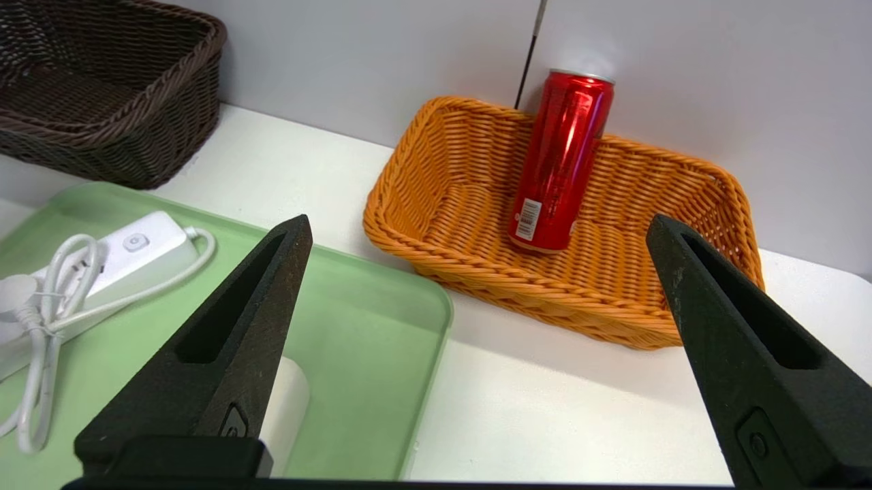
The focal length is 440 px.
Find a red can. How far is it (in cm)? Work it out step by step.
Position in the image: (576, 94)
Endpoints: (537, 250), (583, 74)
Size in the image = √((583 − 537)² + (250 − 74)²) = 182 px
True size ≈ 14.6 cm
Depth = focal length × true size ÷ size in the image = 440 × 14.6 ÷ 182 = 35.3 cm
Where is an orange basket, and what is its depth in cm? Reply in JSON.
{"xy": [498, 273], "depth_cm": 30.5}
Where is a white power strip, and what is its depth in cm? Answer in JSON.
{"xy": [146, 250], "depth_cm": 35.3}
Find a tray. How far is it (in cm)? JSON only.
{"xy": [370, 324], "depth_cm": 36.5}
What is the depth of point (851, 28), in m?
0.308
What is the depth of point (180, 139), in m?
0.435
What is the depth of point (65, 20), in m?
0.487
